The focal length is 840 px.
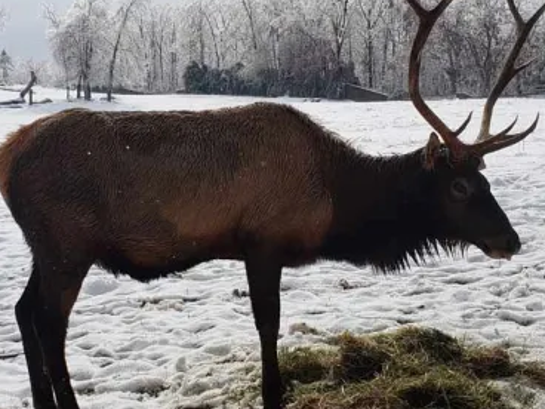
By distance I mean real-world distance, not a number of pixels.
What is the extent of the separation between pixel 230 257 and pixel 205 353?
3.86 ft

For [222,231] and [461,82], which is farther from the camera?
[461,82]

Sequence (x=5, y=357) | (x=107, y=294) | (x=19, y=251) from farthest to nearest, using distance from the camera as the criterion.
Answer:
(x=19, y=251), (x=107, y=294), (x=5, y=357)

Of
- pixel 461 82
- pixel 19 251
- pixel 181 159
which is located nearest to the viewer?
pixel 181 159

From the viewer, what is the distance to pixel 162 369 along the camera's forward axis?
5726 millimetres

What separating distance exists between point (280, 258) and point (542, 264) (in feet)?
13.0

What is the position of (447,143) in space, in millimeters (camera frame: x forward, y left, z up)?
(5413, -1122, 392)

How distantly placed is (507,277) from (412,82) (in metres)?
2.80

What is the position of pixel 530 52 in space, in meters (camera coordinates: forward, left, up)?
(55.49, -16.90, 9.92)

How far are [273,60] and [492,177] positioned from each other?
5717cm

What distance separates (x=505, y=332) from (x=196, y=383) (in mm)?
2266

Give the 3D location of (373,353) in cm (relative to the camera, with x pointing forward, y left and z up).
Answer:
(548, -66, -97)

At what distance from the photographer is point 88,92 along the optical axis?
6043cm

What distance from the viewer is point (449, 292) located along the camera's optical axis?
7255 millimetres

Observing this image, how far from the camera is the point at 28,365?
5117 mm

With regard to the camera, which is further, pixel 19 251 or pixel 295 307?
pixel 19 251

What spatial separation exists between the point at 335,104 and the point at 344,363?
36971 millimetres

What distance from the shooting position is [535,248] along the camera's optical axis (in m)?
8.84

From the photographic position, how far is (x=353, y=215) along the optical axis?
5343 millimetres

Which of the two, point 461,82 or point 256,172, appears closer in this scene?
point 256,172

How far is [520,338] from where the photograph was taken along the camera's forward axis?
588 centimetres

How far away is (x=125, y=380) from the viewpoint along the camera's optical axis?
18.3 feet

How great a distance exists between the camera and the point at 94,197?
483cm
